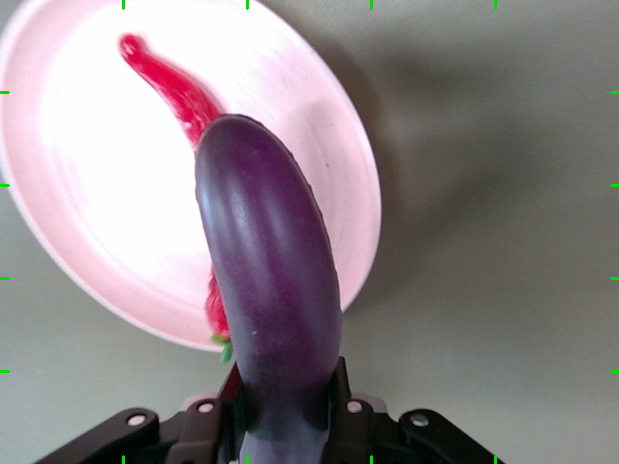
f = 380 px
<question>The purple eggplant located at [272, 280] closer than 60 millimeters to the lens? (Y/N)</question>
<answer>N</answer>
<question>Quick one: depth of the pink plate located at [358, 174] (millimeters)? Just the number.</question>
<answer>181</answer>
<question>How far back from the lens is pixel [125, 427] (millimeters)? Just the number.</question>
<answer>104</answer>
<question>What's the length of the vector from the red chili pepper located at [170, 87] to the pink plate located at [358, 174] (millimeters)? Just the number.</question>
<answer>102</answer>
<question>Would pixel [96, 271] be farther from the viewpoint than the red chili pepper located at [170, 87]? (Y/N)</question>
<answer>Y</answer>
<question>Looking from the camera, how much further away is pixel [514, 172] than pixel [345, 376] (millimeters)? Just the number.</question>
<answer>32</answer>
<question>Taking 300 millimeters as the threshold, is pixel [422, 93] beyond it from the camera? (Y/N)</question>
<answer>N</answer>
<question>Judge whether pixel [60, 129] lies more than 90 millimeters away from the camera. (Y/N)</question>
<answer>Y</answer>
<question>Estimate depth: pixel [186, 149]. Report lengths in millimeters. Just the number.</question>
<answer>201</answer>
